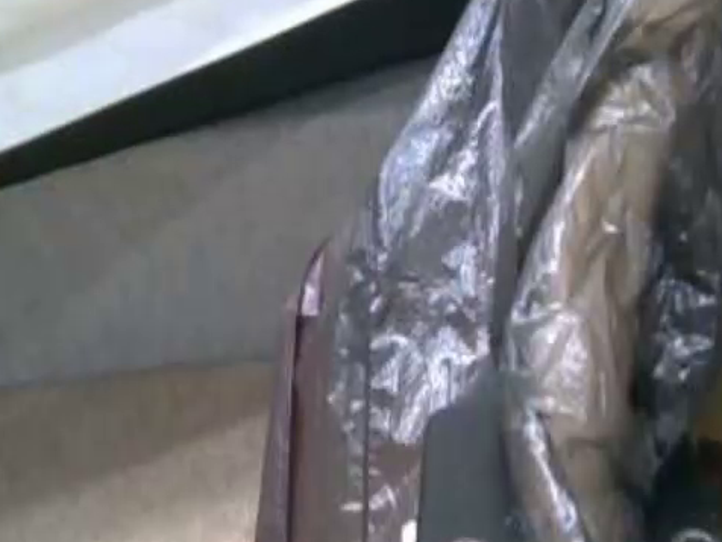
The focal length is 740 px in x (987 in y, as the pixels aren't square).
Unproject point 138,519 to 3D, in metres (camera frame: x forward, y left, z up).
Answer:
(0.629, 0.179, -0.154)

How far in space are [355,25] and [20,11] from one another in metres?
0.189

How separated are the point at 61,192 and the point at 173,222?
0.080m

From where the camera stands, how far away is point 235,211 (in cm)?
61.1

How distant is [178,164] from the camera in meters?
0.588

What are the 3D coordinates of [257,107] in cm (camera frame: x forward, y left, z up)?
(56.2, 7.2, 8.7)

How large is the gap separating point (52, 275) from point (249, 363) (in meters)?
0.167

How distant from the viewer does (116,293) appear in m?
0.659

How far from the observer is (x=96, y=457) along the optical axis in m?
0.672

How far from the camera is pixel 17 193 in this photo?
1.985 feet

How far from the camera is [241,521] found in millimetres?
605

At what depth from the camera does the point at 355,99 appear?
549 millimetres

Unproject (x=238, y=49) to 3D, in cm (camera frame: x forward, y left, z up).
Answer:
(46.4, 7.0, 9.6)

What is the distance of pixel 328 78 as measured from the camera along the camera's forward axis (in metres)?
0.541

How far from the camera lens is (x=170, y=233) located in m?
0.623
